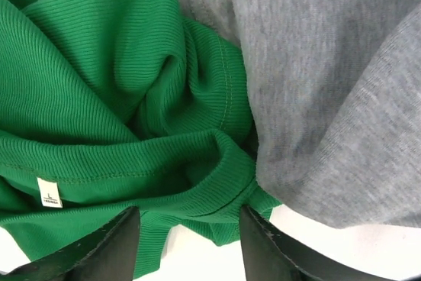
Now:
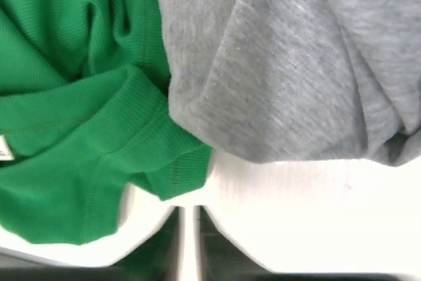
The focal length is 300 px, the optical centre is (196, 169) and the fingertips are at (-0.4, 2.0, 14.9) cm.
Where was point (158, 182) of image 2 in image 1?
[221, 231]
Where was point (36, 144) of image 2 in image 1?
[90, 193]
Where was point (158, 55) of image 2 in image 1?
[242, 113]
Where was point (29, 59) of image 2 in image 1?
[89, 106]
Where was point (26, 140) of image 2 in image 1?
[80, 188]
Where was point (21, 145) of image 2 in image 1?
[73, 192]
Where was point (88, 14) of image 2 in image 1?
[163, 64]
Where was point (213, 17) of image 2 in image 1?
[311, 84]
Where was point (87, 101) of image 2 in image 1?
[162, 159]
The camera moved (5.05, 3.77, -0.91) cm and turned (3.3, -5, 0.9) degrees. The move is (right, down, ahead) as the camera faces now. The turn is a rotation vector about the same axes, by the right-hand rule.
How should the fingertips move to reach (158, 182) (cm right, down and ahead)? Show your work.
Match in image 1: (221, 231)
Lens distortion: small
With the camera's turn undone = (221, 231) rotated by (-3.3, 5, -0.9) degrees = (249, 249)
Parallax in x = 249 - 158 = 91 px
Pixels from centre = 249 - 196 = 53 px
Depth = (focal length × move right - pixels from centre × move ahead) / parallax = (300 × 5.05 - 53 × (-0.91)) / 91 = (1515 - (-48.23)) / 91 = 1563.23 / 91 = 17.2 cm
Right of the camera = (x - centre x) × depth / focal length = (158 - 196) × 17.2 / 300 = -2.2 cm
Down from the camera = (y - centre y) × depth / focal length = (182 - 169) × 17.2 / 300 = 0.7 cm
Offset = (right, down, depth) - fingertips = (-2.2, 0.7, 17.2) - (-0.4, 2.0, 14.9) = (-1.8, -1.3, 2.3) cm
Between the fingers? no
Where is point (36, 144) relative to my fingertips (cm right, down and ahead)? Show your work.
Match in image 1: (90, 193)
Lens distortion: small
With the camera's turn undone = (90, 193) rotated by (-3.3, 5, -0.9) degrees = (119, 211)
Parallax in x = 119 - 36 = 83 px
Pixels from centre = 119 - 196 = -77 px
Depth = (focal length × move right - pixels from centre × move ahead) / parallax = (300 × 5.05 - (-77) × (-0.91)) / 83 = (1515 - 70.07) / 83 = 1444.93 / 83 = 17.4 cm
Right of the camera ≈ -9.4 cm
Down from the camera ≈ -1.5 cm
Offset = (right, down, depth) - fingertips = (-9.4, -1.5, 17.4) - (-0.4, 2.0, 14.9) = (-9.0, -3.5, 2.5) cm
Between the fingers? no
